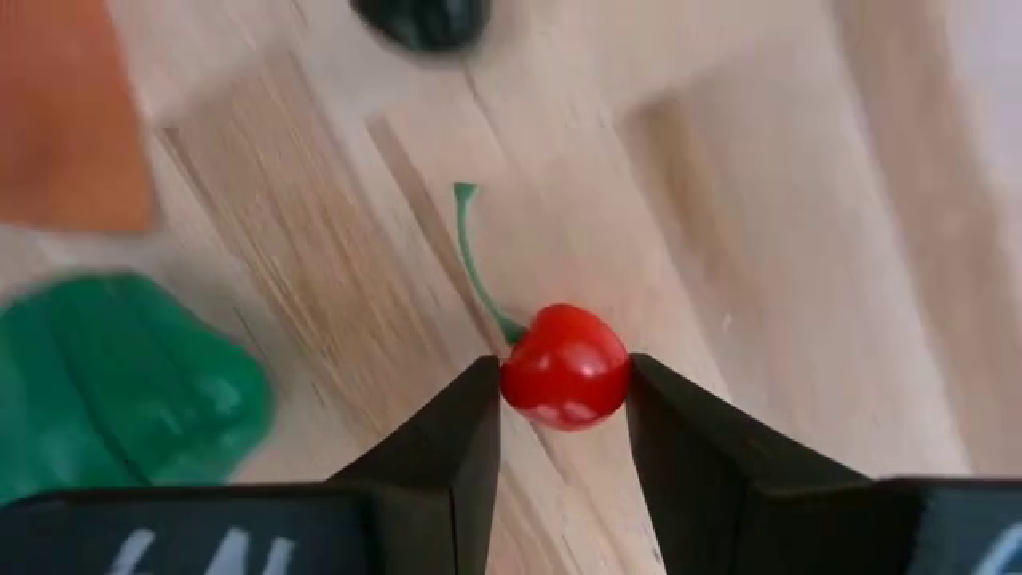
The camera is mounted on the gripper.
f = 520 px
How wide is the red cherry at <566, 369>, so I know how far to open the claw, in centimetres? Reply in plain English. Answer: The width across the red cherry at <566, 369> works out to 2.4 centimetres.
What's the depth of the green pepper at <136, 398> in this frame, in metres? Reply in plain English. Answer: From the lens, the green pepper at <136, 398> is about 0.094 metres away.
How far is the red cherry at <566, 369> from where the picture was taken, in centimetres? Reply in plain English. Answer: Seen from the camera, the red cherry at <566, 369> lies at a depth of 10.1 centimetres.
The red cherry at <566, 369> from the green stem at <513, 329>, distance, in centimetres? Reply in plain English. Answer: Measured point to point, the red cherry at <566, 369> and the green stem at <513, 329> are 2.3 centimetres apart.
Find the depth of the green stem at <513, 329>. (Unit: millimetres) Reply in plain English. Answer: Along the camera's viewing axis, the green stem at <513, 329> is 121 millimetres out.
